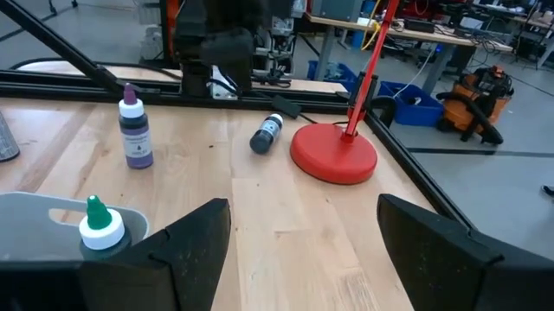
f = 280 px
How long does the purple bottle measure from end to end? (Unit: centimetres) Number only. 11.5
